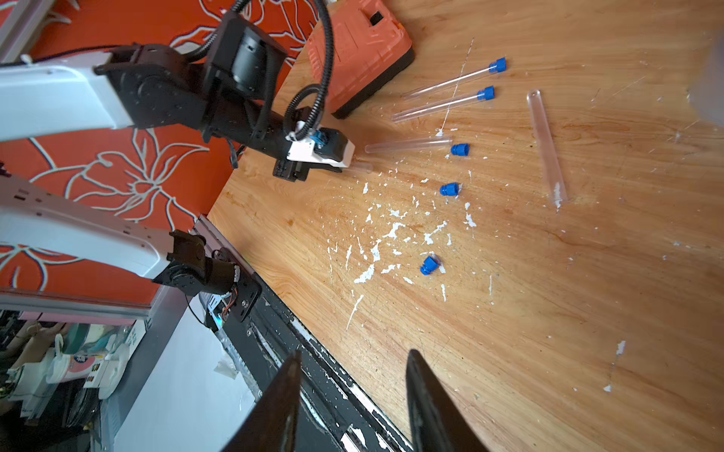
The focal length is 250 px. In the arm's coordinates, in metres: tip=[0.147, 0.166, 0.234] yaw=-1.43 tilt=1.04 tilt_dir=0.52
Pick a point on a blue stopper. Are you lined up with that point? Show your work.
Blue stopper: at (448, 190)
Spot straight below the gripper: (471, 361)
Offset right in the image ≈ 0.010 m (measured in the arm's xy plane; from this camera angle, the point appears left of the landing spot)
Offset up in the image ≈ 0.186 m
Image right, in the arm's axes = (cos(yaw), sin(yaw)) = (cos(-1.43), sin(-1.43)) = (0.140, -0.990)
Image up, in the arm's axes = (-sin(yaw), cos(yaw)) = (0.990, 0.140)
Move = offset right × image right + offset up × image up = 0.010 × (0.140, -0.990) + 0.186 × (0.990, 0.140) = (0.186, 0.016) m
Goal = tip + move = (0.147, 0.166) + (0.186, 0.016) = (0.333, 0.182) m
Length of the move = √(0.186² + 0.016²) = 0.187 m
Lined up (within 0.02 m)? 0.187 ≥ 0.02, so no
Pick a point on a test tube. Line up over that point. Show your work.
Test tube: at (483, 95)
Spot straight below the gripper: (471, 361)
Offset right in the image ≈ 0.079 m
Offset up in the image ≈ 0.313 m
Image right, in the arm's axes = (cos(yaw), sin(yaw)) = (cos(-1.43), sin(-1.43)) = (0.140, -0.990)
Image up, in the arm's axes = (-sin(yaw), cos(yaw)) = (0.990, 0.140)
Move = offset right × image right + offset up × image up = 0.079 × (0.140, -0.990) + 0.313 × (0.990, 0.140) = (0.321, -0.034) m
Goal = tip + move = (0.147, 0.166) + (0.321, -0.034) = (0.468, 0.132) m
Length of the move = √(0.321² + (-0.034)²) = 0.323 m
Lined up before moving (within 0.02 m)? 0.323 ≥ 0.02, so no
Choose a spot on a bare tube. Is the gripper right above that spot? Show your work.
Bare tube: at (436, 142)
Spot straight below the gripper: (471, 361)
Offset right in the image ≈ 0.004 m
Offset up in the image ≈ 0.271 m
Image right, in the arm's axes = (cos(yaw), sin(yaw)) = (cos(-1.43), sin(-1.43)) = (0.140, -0.990)
Image up, in the arm's axes = (-sin(yaw), cos(yaw)) = (0.990, 0.140)
Move = offset right × image right + offset up × image up = 0.004 × (0.140, -0.990) + 0.271 × (0.990, 0.140) = (0.269, 0.034) m
Goal = tip + move = (0.147, 0.166) + (0.269, 0.034) = (0.416, 0.200) m
Length of the move = √(0.269² + 0.034²) = 0.271 m
Lined up (within 0.02 m)? 0.271 ≥ 0.02, so no
